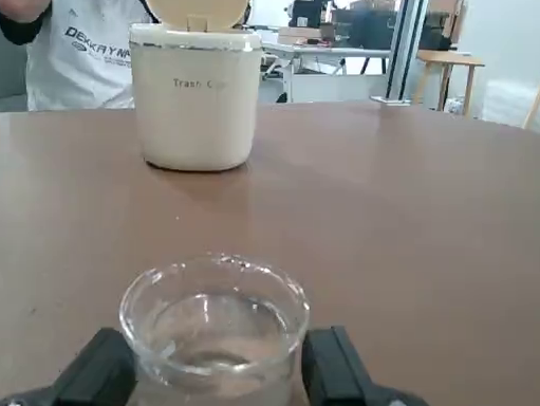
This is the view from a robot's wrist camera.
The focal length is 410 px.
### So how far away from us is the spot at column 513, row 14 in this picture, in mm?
3484

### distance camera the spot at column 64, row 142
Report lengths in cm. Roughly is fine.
49

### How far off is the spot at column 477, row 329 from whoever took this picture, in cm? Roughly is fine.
24

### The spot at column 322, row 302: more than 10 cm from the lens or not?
Yes

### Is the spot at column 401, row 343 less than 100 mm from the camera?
No

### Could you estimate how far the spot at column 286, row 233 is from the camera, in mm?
322

